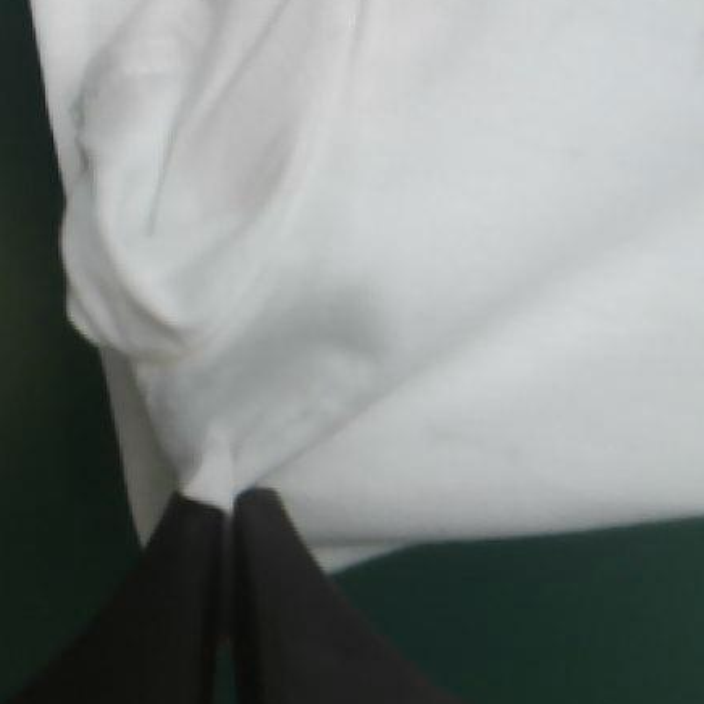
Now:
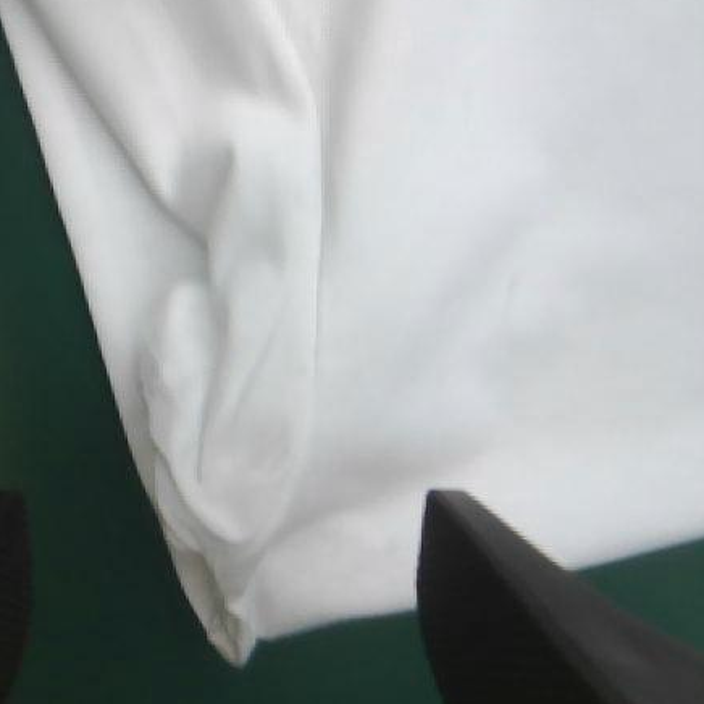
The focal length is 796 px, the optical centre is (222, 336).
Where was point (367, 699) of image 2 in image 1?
out of view
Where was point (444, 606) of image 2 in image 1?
on the gripper
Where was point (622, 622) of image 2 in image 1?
on the gripper
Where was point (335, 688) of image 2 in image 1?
out of view
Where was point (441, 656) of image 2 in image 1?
on the gripper
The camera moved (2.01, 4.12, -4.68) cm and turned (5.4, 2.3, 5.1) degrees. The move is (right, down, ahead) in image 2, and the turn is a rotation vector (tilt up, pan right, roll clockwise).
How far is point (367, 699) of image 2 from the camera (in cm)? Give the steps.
Match in image 1: out of view, so can't triangulate
Estimated depth ≈ 24.0 cm
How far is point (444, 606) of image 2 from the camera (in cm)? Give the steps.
Match in image 1: it moves with the camera, so can't triangulate
Estimated depth ≈ 10.8 cm
